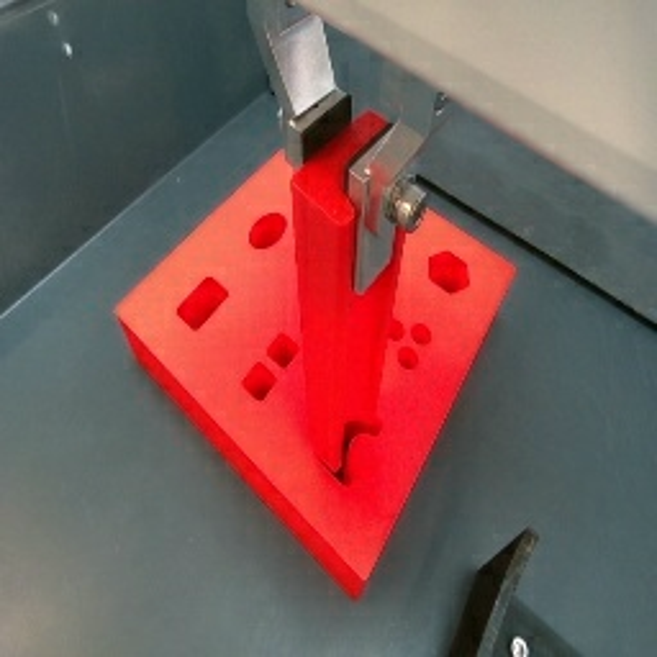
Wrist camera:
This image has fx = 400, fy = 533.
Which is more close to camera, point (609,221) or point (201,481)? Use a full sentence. Looking at point (609,221) and point (201,481), what sits nearer the lens is point (201,481).
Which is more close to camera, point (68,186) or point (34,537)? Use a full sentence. Looking at point (68,186) and point (34,537), what sits nearer the lens is point (34,537).
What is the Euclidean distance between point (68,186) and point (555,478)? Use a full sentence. Point (555,478) lies at a distance from point (68,186) of about 45.6 cm.
